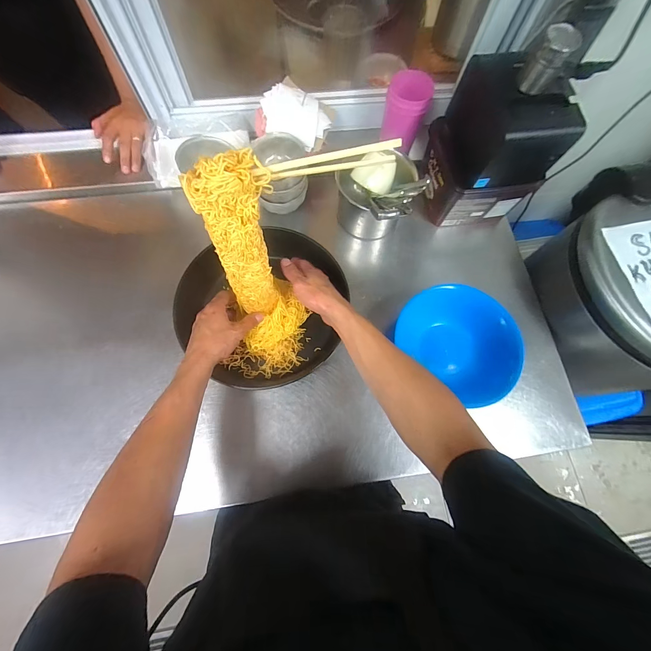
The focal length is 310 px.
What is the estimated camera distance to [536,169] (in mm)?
546

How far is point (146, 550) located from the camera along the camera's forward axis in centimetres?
28.6

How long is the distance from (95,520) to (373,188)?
624 millimetres

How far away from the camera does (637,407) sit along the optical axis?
0.871 meters

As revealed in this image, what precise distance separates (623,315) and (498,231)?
0.298 m

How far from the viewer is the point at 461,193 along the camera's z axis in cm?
59.1

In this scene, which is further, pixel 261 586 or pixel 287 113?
pixel 287 113

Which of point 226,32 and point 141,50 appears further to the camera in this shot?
point 226,32

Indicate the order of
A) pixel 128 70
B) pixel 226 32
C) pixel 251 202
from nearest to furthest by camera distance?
pixel 251 202
pixel 128 70
pixel 226 32

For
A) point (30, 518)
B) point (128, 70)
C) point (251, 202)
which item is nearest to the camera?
point (251, 202)

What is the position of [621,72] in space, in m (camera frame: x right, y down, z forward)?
(0.558, -0.478, 0.580)

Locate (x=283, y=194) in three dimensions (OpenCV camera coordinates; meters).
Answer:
(-0.081, -0.250, 0.588)

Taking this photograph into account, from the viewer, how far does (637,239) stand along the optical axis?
53.0 centimetres

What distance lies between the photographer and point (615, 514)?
140.9 cm

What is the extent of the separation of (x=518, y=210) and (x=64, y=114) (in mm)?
1503

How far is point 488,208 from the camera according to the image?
63.9cm

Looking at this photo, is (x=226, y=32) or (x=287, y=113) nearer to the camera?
(x=287, y=113)

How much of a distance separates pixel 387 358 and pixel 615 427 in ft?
3.489

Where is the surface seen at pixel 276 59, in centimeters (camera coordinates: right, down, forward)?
(-13.0, -70.9, 82.1)

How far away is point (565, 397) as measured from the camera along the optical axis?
1.902 ft

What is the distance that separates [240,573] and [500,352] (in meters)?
0.492

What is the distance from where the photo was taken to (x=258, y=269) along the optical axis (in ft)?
1.372

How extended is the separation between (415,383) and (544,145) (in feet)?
1.461
